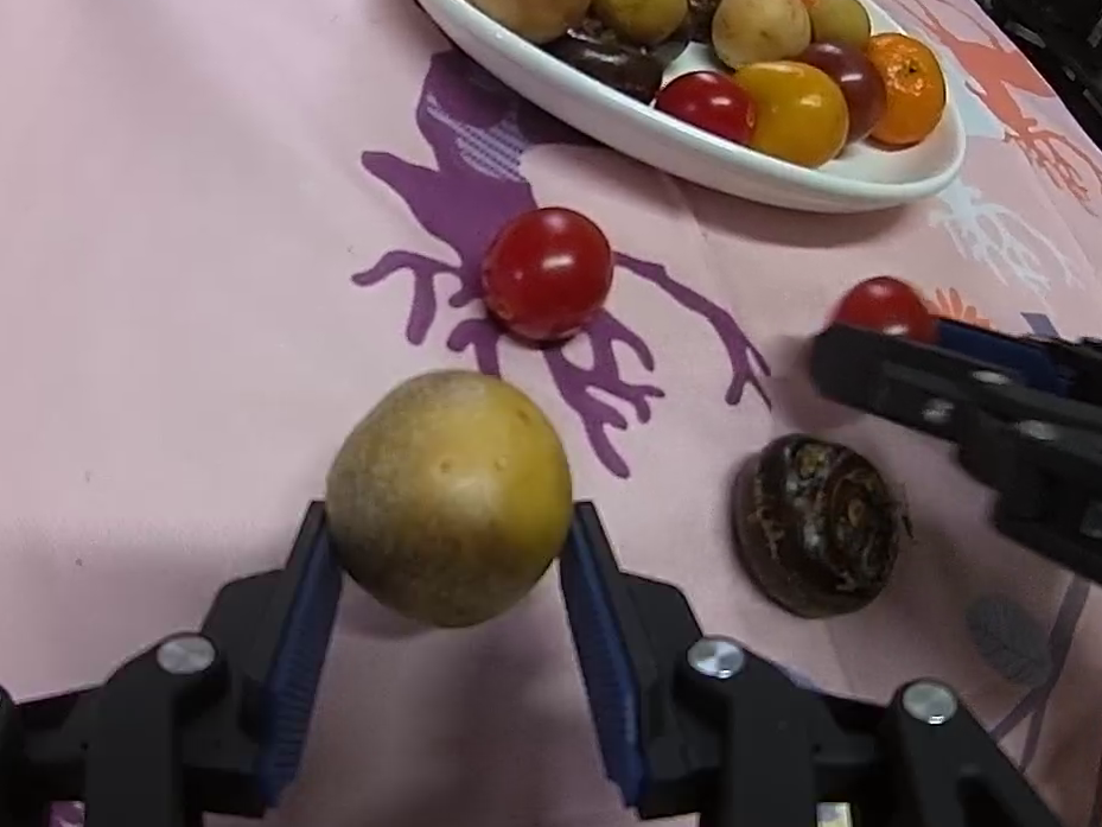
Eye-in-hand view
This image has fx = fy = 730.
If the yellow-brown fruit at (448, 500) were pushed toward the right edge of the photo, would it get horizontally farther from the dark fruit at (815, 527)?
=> no
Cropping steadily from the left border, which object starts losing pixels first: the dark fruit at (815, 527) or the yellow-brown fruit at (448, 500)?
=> the yellow-brown fruit
